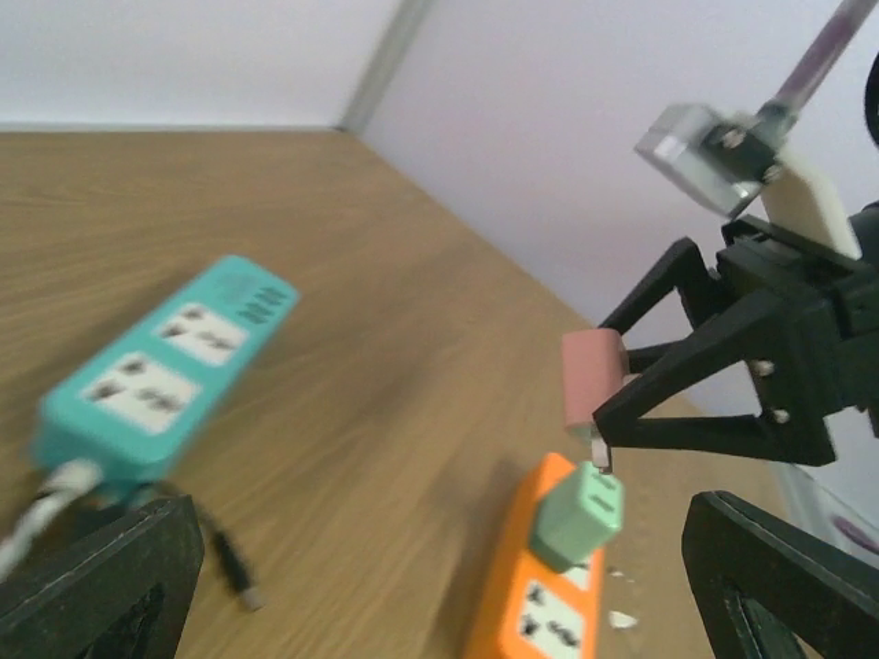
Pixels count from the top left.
Locate a green adapter with one point. Write "N/A" for anything that's not in the picture.
Answer:
[577, 515]
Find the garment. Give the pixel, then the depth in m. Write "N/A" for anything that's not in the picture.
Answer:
N/A
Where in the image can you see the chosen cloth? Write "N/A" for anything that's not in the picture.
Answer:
N/A
